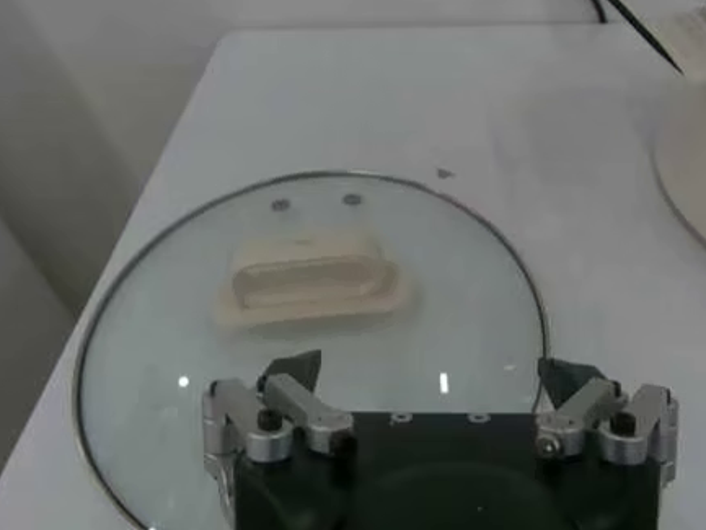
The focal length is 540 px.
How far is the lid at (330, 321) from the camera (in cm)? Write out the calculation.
Physical span ≈ 28.4 cm
Edges: (78, 419), (512, 251)
Span in the image = √((512 - 78)² + (419 - 251)²) = 465 px
Distance = focal length × physical span / span in the image = 540 × 28.4 / 465 = 33.0 cm
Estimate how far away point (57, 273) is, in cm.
88.9
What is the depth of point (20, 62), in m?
0.64
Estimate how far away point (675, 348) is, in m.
0.33
